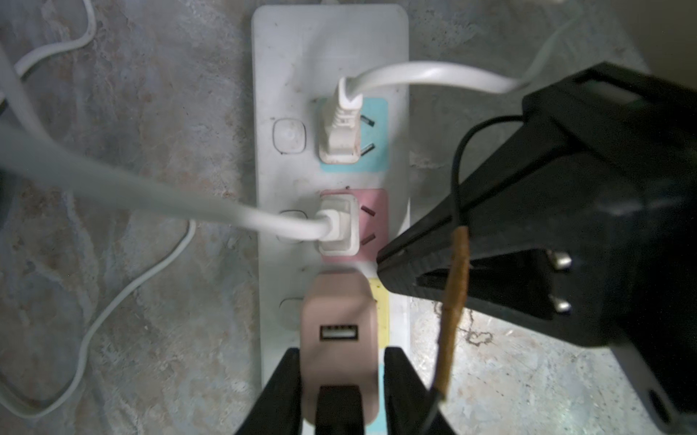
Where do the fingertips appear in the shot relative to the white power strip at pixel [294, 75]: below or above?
The fingertips appear below the white power strip at pixel [294, 75] in the shot.
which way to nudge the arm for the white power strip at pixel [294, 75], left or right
Going by the photo, left.
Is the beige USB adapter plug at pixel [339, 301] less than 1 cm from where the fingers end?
nope
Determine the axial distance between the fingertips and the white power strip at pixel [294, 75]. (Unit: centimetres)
7.5 cm or so.
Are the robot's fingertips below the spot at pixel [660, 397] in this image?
Nope.
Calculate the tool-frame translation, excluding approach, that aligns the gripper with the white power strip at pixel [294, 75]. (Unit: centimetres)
Shift 2.5 cm left and 9.3 cm up.
